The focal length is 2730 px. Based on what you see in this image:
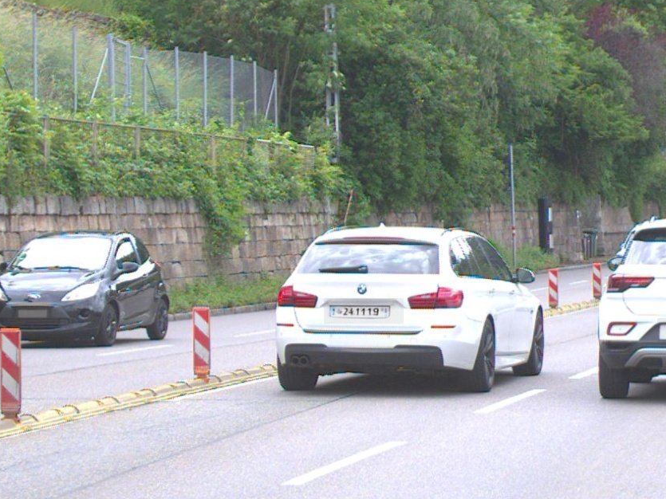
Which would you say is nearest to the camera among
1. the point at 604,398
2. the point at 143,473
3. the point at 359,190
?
the point at 143,473

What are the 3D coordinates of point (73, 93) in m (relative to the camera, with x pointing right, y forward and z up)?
(-4.48, 47.31, 2.67)

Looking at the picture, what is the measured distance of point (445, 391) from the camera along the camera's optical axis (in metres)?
24.3

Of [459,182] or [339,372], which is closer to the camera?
[339,372]

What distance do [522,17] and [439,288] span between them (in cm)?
5329

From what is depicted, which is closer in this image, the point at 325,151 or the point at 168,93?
the point at 168,93

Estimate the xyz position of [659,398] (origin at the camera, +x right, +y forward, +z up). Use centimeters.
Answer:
(283, 2361, -129)

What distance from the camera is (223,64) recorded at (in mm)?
65647

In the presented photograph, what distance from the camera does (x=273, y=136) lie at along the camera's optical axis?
54119 mm

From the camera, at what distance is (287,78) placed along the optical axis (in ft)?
215

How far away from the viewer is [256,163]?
5295 centimetres

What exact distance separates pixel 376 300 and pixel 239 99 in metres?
39.8

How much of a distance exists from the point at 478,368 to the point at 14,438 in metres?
5.28

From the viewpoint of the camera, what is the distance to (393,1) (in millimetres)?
62585

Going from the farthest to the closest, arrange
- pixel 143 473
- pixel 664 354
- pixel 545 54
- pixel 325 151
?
pixel 545 54
pixel 325 151
pixel 664 354
pixel 143 473

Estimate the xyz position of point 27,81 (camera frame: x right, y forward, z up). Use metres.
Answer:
(-4.91, 44.10, 2.69)

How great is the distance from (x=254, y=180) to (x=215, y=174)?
252cm

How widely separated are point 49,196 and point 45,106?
1.42m

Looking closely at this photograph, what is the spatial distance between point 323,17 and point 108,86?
15.4 meters

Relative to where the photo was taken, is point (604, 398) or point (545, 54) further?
point (545, 54)

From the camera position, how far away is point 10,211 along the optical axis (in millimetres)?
38899

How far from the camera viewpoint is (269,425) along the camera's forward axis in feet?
66.7

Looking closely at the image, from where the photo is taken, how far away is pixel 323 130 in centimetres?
6464
